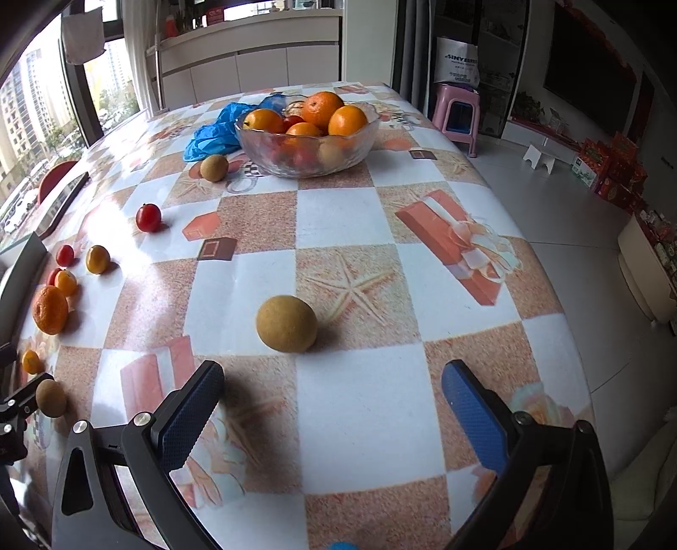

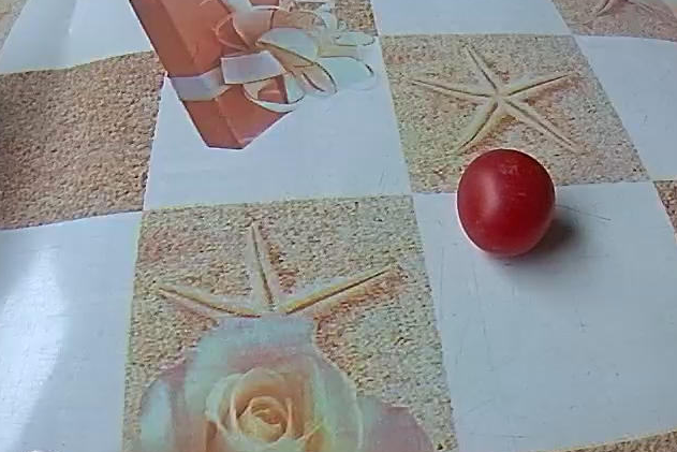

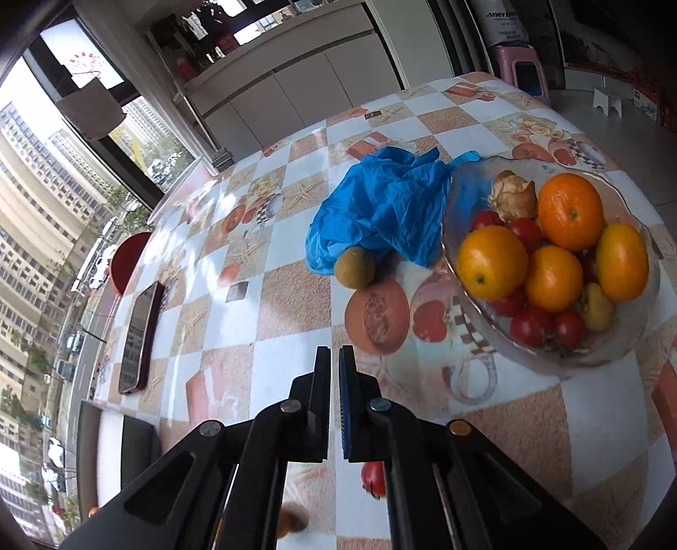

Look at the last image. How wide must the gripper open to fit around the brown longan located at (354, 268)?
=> 2.5 cm
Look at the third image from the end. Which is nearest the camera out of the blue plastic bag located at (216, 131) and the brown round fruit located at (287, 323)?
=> the brown round fruit
